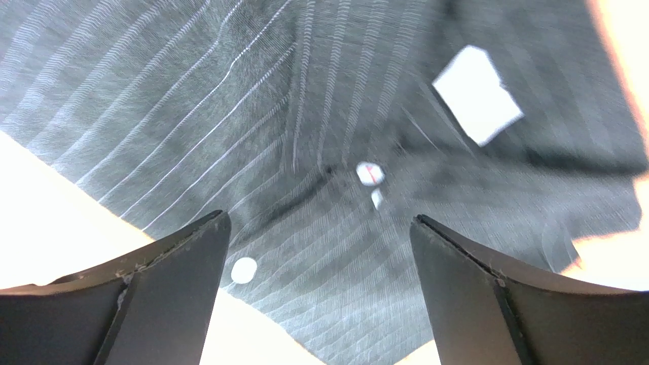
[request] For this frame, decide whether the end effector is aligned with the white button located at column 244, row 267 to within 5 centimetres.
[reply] Nope
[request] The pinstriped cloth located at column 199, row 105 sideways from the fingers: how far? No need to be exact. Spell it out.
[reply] Six centimetres left
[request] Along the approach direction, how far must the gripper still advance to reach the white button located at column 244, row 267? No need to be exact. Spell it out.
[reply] Two centimetres
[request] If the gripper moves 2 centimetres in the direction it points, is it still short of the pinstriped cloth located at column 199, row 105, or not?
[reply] Yep
